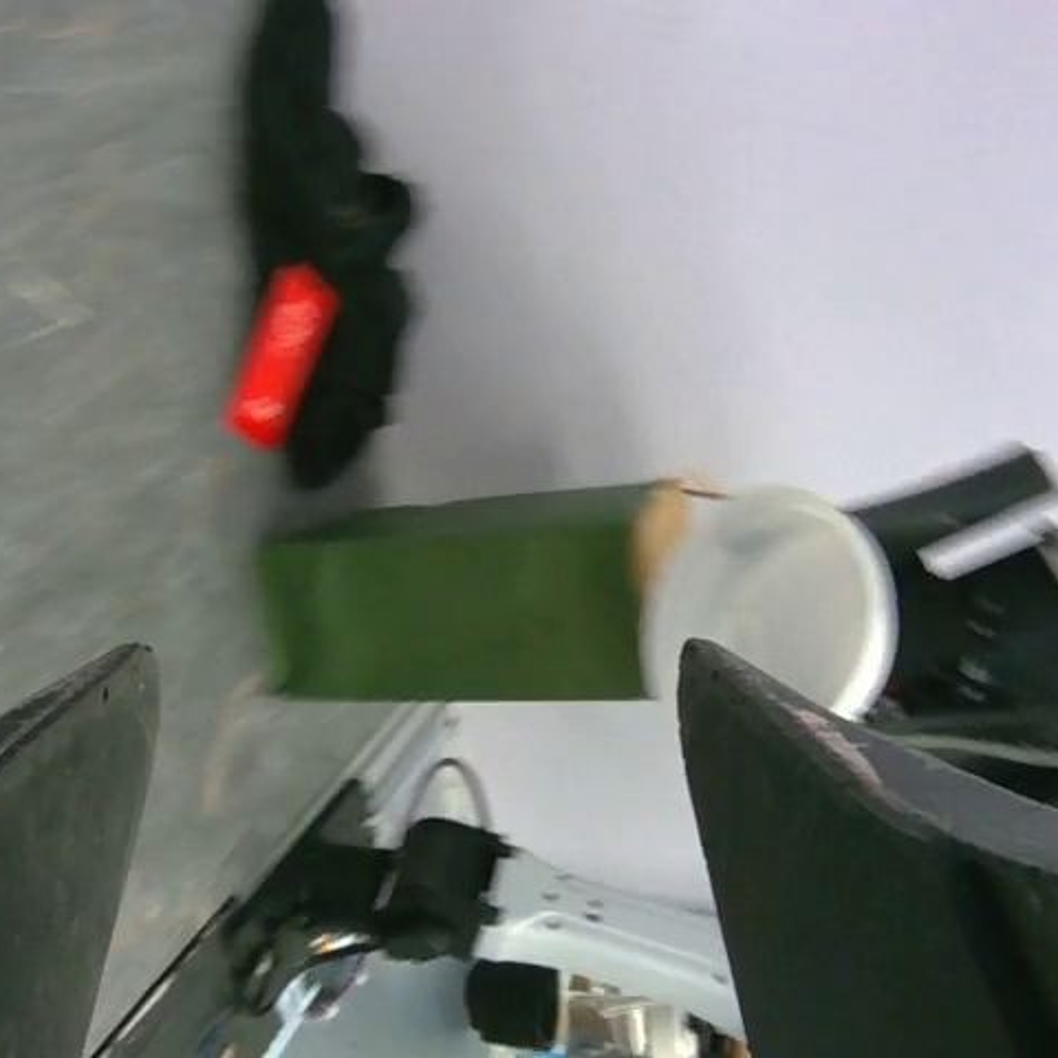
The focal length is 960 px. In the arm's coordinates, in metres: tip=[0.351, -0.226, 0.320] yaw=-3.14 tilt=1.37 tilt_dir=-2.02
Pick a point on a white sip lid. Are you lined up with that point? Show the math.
White sip lid: at (770, 585)
Going straight down, the gripper lands: left of the image
Error right in the image ≈ 0.234 m
Error up in the image ≈ 0.039 m
Image right, in the arm's axes = (cos(yaw), sin(yaw)) = (cos(-3.14), sin(-3.14)) = (-1.000, -0.002)
Image up, in the arm's axes = (-sin(yaw), cos(yaw)) = (0.002, -1.000)
Move = error right × image right + error up × image up = 0.234 × (-1.000, -0.002) + 0.039 × (0.002, -1.000) = (-0.234, -0.039) m
New position = tip + move = (0.351, -0.226) + (-0.234, -0.039) = (0.117, -0.265) m
Length of the move = √((-0.234)² + (-0.039)²) = 0.237 m
Lined up (within 0.02 m)? 0.237 ≥ 0.02, so no
